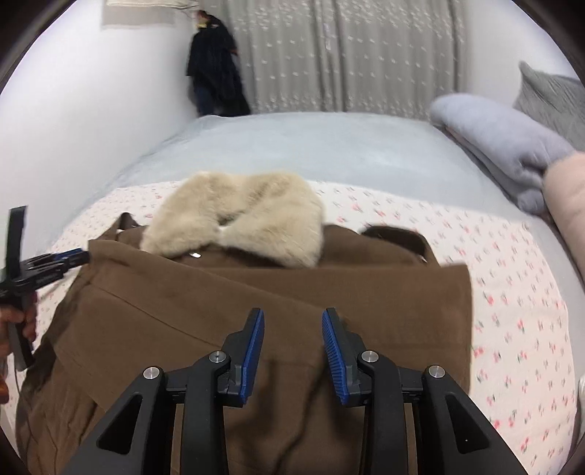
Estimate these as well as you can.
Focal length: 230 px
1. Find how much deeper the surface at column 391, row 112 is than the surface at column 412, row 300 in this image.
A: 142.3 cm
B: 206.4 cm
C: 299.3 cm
A
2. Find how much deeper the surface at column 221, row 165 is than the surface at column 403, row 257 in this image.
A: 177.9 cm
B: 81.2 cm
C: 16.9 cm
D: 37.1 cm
D
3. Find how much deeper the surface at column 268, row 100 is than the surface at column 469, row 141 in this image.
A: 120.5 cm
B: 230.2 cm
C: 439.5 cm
A
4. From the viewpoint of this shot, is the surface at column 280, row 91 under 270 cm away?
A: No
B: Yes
B
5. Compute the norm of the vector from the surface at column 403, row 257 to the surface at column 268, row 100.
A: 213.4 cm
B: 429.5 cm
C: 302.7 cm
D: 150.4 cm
A
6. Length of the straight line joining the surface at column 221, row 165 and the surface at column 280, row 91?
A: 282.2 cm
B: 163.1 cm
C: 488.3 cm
B
